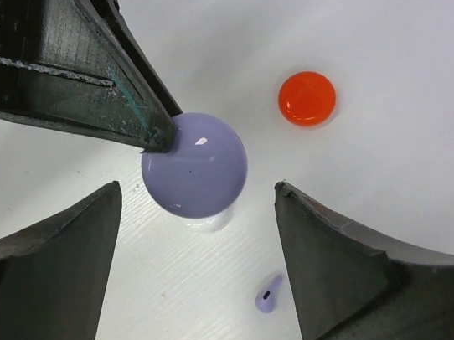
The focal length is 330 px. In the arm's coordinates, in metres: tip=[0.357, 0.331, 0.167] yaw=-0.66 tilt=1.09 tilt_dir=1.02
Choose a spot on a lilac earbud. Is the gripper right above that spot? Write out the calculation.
Lilac earbud: at (265, 301)
Going straight down, the gripper lands at: (197, 188)
Error right in the image ≈ 0.027 m
Error up in the image ≈ -0.083 m
Image right, in the arm's axes = (cos(yaw), sin(yaw)) = (cos(-0.66), sin(-0.66)) = (0.790, -0.613)
Image up, in the arm's axes = (-sin(yaw), cos(yaw)) = (0.613, 0.790)
Move = error right × image right + error up × image up = 0.027 × (0.790, -0.613) + (-0.083) × (0.613, 0.790) = (-0.030, -0.082) m
New position = tip + move = (0.357, 0.331) + (-0.030, -0.082) = (0.327, 0.249) m
Length of the move = √((-0.030)² + (-0.082)²) = 0.087 m
Lined up (within 0.02 m)? 0.087 ≥ 0.02, so no
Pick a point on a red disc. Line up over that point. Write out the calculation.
Red disc: at (306, 96)
Going straight down, the gripper lands at: (197, 188)
Error right in the image ≈ 0.068 m
Error up in the image ≈ 0.089 m
Image right, in the arm's axes = (cos(yaw), sin(yaw)) = (cos(-0.66), sin(-0.66)) = (0.790, -0.613)
Image up, in the arm's axes = (-sin(yaw), cos(yaw)) = (0.613, 0.790)
Move = error right × image right + error up × image up = 0.068 × (0.790, -0.613) + 0.089 × (0.613, 0.790) = (0.108, 0.029) m
New position = tip + move = (0.357, 0.331) + (0.108, 0.029) = (0.465, 0.360) m
Length of the move = √(0.108² + 0.029²) = 0.112 m
Lined up before the move (within 0.02 m)? 0.112 ≥ 0.02, so no
